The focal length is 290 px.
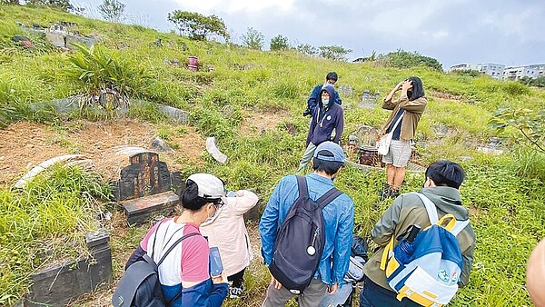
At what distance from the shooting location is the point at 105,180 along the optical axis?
10.6 feet

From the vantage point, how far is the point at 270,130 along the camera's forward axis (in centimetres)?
540

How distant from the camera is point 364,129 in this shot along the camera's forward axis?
17.2 feet

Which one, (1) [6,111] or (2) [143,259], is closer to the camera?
(2) [143,259]

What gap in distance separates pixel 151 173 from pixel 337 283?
2500mm

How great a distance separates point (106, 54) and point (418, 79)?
470cm

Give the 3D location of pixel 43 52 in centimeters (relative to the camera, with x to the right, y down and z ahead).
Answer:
(-502, -222, 632)

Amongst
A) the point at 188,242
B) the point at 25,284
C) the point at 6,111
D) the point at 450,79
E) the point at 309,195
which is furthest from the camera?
the point at 450,79

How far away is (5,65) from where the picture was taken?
15.7 feet

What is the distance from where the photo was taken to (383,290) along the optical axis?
1879 mm

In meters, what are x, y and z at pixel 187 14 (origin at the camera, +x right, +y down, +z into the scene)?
(-4.56, -7.49, 15.52)

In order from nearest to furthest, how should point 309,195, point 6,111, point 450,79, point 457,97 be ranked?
point 309,195 < point 6,111 < point 457,97 < point 450,79

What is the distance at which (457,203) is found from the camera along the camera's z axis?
1.72 meters

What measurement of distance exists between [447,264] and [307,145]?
9.50 ft

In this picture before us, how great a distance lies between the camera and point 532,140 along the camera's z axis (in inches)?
162

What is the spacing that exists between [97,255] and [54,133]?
7.68ft

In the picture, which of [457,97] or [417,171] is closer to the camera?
[417,171]

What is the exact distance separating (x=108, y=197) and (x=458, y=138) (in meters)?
6.11

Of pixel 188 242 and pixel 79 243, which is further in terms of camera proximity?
pixel 79 243

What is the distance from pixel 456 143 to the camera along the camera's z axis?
219 inches

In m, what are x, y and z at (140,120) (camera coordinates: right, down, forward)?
(-2.25, -0.57, 4.93)

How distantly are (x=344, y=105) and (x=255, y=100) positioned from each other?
7.38ft

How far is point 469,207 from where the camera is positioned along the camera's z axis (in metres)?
3.62
